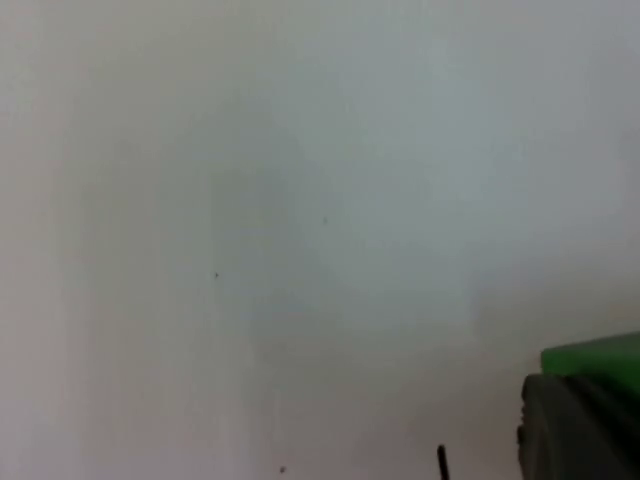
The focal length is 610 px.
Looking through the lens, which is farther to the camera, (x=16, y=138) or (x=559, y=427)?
(x=16, y=138)

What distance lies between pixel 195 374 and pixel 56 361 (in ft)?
0.099

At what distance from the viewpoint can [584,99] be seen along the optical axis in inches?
6.26

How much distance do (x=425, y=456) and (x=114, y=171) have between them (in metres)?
0.097

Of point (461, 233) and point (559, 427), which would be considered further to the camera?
point (461, 233)

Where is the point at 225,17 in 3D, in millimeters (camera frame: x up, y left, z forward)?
(58, 24, 153)

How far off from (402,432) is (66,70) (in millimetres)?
116

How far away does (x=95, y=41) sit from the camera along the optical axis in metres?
0.149

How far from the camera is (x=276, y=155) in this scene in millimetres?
148

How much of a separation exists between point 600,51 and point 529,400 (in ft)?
0.325

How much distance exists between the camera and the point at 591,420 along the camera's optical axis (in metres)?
0.097

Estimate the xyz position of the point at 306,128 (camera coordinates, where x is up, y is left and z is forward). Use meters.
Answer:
(0.030, 0.004, 0.150)

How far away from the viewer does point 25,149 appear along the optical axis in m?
0.143

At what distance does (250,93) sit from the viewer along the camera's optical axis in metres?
0.150

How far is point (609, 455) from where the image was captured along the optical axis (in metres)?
0.087

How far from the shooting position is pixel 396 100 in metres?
0.154

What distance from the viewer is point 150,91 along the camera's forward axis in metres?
0.148

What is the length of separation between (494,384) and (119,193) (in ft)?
0.322

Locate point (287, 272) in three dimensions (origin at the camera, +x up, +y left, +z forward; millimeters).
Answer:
(-5, 9, 144)

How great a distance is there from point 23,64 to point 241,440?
10.1cm
